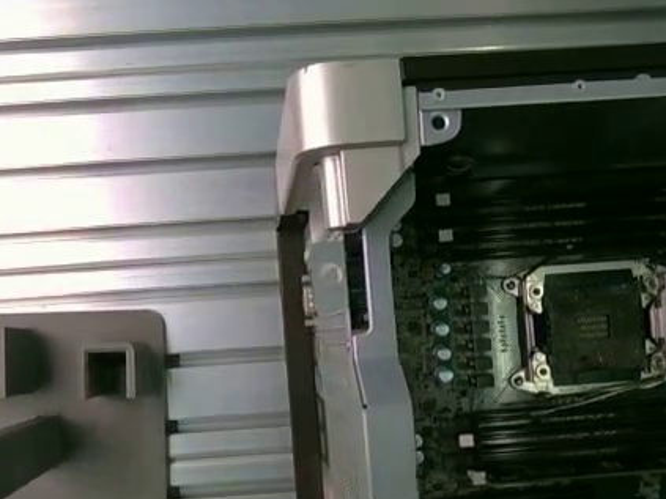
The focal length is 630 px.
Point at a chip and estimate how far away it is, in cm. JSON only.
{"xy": [595, 315], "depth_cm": 36.3}
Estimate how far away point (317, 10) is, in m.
0.384
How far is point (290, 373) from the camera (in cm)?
36.1
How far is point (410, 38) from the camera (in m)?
0.384
